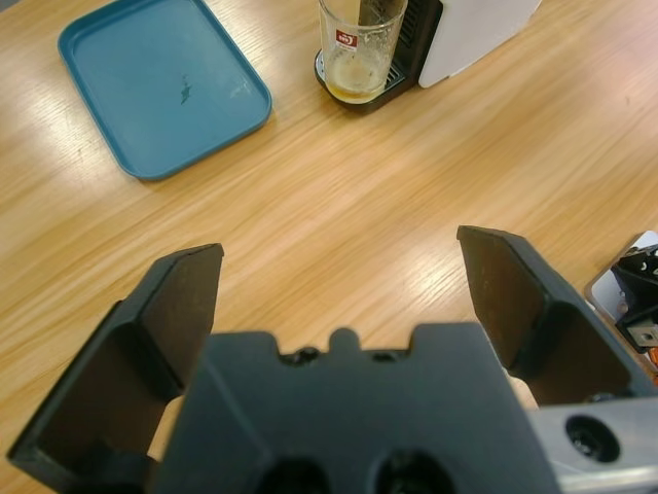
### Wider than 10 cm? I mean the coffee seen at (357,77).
no

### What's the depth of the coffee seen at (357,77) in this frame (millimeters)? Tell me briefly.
The camera sees the coffee seen at (357,77) at a depth of 285 mm.

